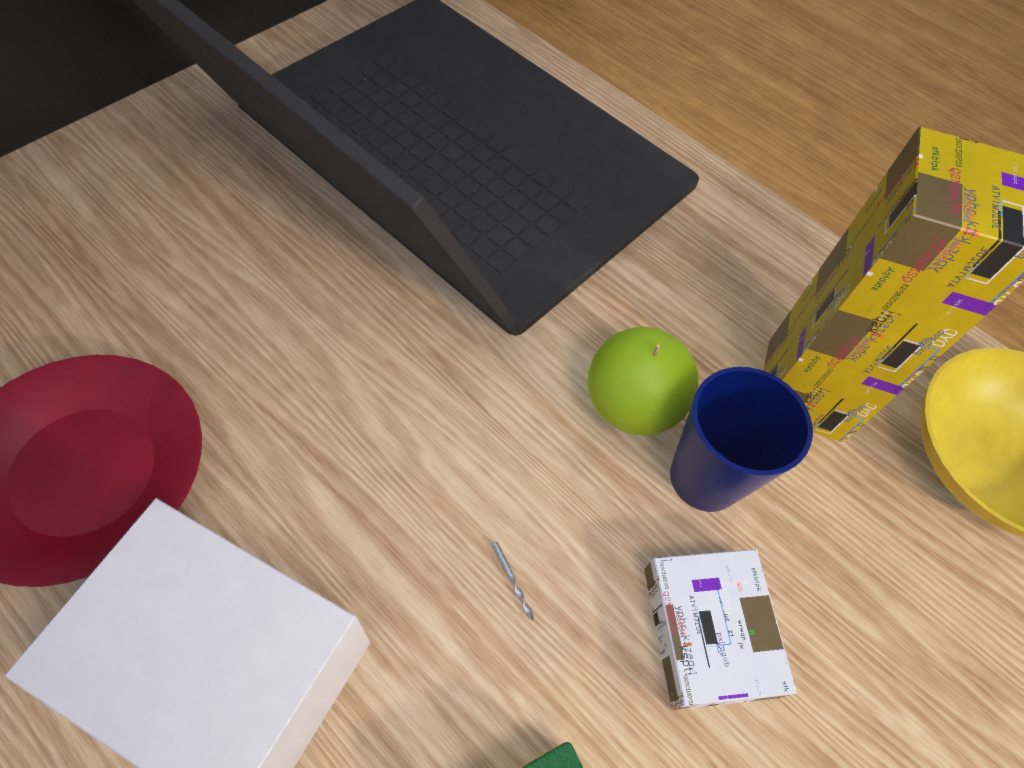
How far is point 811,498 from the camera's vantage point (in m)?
0.501

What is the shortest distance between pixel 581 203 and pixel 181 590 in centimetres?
42.2

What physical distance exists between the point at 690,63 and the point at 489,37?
1.190 metres

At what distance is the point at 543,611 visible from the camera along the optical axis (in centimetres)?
45.0

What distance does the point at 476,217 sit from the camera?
1.942 ft

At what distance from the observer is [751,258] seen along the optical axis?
1.995 ft

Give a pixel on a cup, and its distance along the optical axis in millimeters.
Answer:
[741,433], 485 millimeters

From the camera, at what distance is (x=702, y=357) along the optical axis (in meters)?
0.554

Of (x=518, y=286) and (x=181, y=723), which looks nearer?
(x=181, y=723)

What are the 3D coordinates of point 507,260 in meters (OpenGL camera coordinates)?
(-0.004, 0.099, -0.572)

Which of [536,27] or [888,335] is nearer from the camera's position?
[888,335]

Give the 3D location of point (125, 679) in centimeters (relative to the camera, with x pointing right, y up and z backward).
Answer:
(-18.8, -14.3, -34.6)

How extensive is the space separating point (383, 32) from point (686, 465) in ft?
1.734

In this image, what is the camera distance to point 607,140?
2.135ft

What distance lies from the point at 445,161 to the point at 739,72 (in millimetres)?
1375

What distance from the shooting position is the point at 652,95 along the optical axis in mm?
1657

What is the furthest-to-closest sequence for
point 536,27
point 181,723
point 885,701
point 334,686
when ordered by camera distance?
point 536,27 > point 885,701 > point 334,686 > point 181,723

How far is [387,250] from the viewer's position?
0.585 metres
